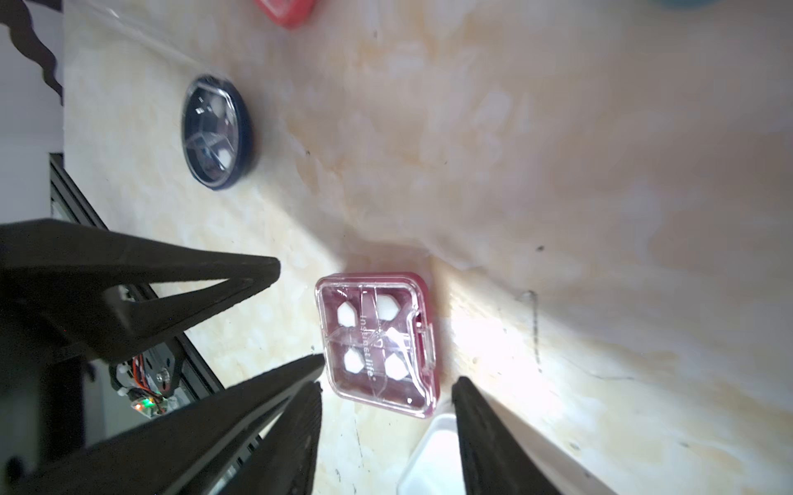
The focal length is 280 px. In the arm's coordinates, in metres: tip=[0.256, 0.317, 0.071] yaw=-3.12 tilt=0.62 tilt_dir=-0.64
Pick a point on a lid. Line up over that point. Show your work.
Lid: at (376, 322)
Where the gripper would land: (446, 333)
Gap right in the picture ≈ -0.037 m
Gap up in the picture ≈ 0.002 m
Picture right, in the arm's axes = (cos(yaw), sin(yaw)) = (cos(-3.12), sin(-3.12)) = (-1.000, -0.022)
Picture up, in the arm's axes = (-sin(yaw), cos(yaw)) = (0.022, -1.000)
Move = gap right × picture right + gap up × picture up = -0.037 × (-1.000, -0.022) + 0.002 × (0.022, -1.000) = (0.037, -0.001) m
Target = tip + move = (0.256, 0.317) + (0.037, -0.001) = (0.293, 0.316) m
Distance to move = √(0.037² + (-0.001)²) = 0.037 m
Lined up already (within 0.02 m)? 0.037 ≥ 0.02, so no
